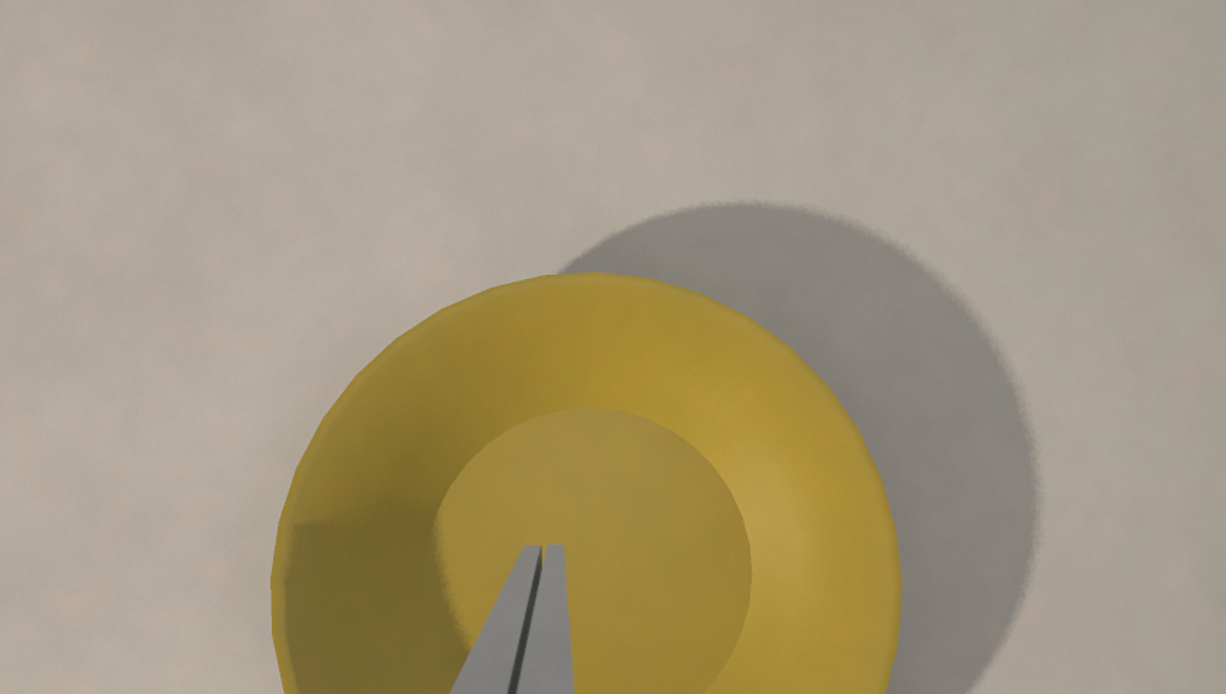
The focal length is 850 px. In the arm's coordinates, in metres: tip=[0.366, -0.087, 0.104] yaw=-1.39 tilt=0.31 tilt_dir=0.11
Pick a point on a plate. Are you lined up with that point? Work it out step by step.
Plate: at (603, 460)
Spot straight below the gripper: (563, 504)
Error right in the picture ≈ 0.010 m
Error up in the picture ≈ 0.011 m
Picture right, in the arm's axes = (cos(yaw), sin(yaw)) = (cos(-1.39), sin(-1.39)) = (0.180, -0.984)
Picture up, in the arm's axes = (-sin(yaw), cos(yaw)) = (0.984, 0.180)
Move = error right * picture right + error up * picture up = 0.010 * (0.180, -0.984) + 0.011 * (0.984, 0.180) = (0.013, -0.008) m
Target = tip + move = (0.366, -0.087) + (0.013, -0.008) = (0.379, -0.095) m
Distance to move = sqrt(0.013^2 + (-0.008)^2) = 0.015 m
Lined up (within 0.02 m)? 0.015 < 0.02, so yes
